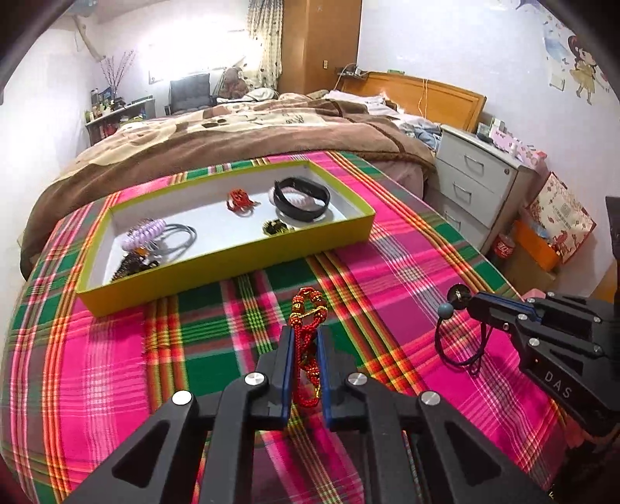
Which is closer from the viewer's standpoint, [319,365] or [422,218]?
[319,365]

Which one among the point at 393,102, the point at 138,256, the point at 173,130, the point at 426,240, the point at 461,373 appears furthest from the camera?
the point at 393,102

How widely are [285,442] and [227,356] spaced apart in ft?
0.22

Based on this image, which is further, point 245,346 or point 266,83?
point 266,83

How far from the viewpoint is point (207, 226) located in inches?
9.34

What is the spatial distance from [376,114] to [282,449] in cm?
161.2

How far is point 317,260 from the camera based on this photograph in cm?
21.2

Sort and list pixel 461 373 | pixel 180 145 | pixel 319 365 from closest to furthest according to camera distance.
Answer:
pixel 319 365 < pixel 461 373 < pixel 180 145

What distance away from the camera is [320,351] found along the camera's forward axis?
9.8 centimetres

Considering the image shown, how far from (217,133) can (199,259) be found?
80.6 centimetres

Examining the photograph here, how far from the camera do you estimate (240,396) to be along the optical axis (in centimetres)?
6.8

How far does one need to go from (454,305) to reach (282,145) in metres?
0.70

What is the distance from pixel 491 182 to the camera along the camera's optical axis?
675 mm

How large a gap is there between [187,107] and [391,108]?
2.03 m

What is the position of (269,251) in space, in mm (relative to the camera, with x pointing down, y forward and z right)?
(-16, 188, -31)

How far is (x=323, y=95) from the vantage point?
176.9cm

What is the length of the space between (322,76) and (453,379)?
2438 millimetres

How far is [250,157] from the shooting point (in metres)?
0.64

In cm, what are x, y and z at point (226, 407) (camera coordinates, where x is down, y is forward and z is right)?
(4.2, 6.2, -2.5)

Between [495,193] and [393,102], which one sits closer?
[495,193]

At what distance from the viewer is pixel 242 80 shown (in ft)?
6.20

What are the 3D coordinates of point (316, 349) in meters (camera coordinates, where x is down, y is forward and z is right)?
(0.041, 0.120, 0.004)

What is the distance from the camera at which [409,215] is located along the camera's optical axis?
11.18 inches
